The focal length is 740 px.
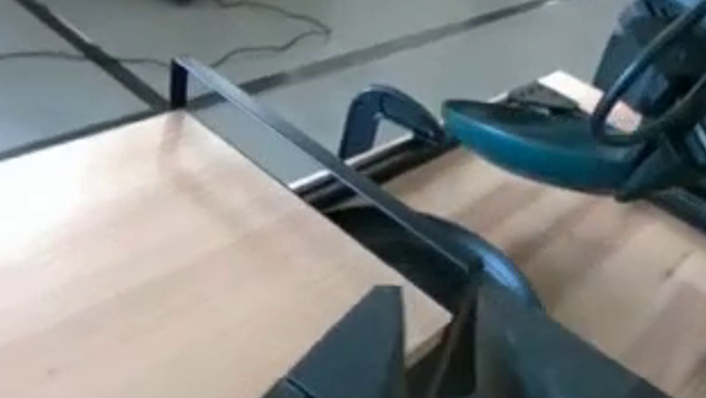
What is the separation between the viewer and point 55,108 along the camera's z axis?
2.18m

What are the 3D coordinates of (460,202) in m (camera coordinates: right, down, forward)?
(0.097, 0.003, 0.662)

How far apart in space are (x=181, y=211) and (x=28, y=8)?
8.710 ft

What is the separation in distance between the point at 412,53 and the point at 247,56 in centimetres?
68.9

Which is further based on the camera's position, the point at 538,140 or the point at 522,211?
the point at 522,211

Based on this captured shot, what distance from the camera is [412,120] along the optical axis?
696 mm

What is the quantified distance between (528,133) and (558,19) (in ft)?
11.28

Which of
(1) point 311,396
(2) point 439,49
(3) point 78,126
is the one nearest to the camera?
(1) point 311,396

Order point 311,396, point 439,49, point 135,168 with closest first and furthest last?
1. point 311,396
2. point 135,168
3. point 439,49

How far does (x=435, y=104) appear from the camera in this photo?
2.67 meters

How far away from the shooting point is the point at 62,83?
7.531ft

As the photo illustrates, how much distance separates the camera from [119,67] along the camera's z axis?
2.44m

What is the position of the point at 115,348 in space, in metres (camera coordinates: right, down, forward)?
(-0.086, 0.054, 0.273)

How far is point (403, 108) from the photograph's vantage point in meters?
0.70

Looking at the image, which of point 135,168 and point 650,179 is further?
point 650,179

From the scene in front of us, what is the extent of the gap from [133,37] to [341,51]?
2.529 feet

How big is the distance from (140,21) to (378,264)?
2.64m

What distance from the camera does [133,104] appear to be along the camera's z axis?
2299 millimetres

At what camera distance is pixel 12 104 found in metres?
2.16

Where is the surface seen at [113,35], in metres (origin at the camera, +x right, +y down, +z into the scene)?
(-0.845, -0.578, 2.637)

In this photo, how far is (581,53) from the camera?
3396 mm

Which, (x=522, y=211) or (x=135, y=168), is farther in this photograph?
(x=522, y=211)

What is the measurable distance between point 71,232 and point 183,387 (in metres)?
0.10
